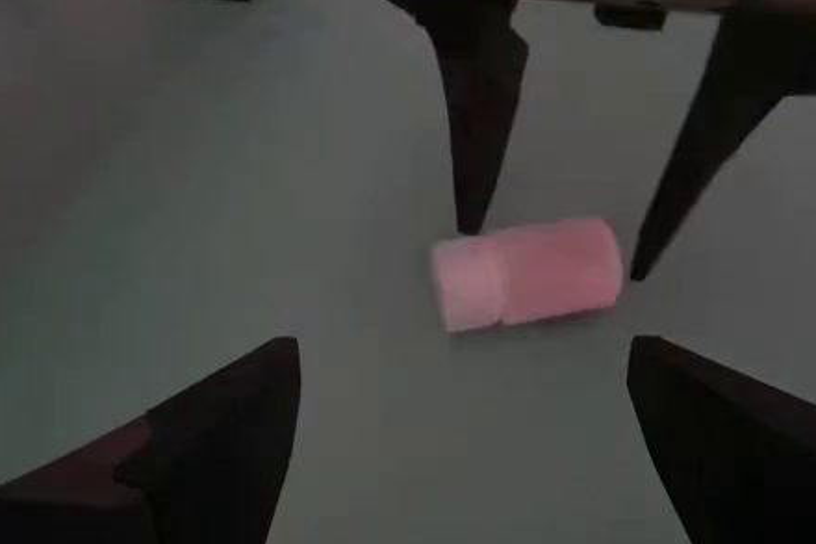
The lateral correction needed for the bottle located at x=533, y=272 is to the right.
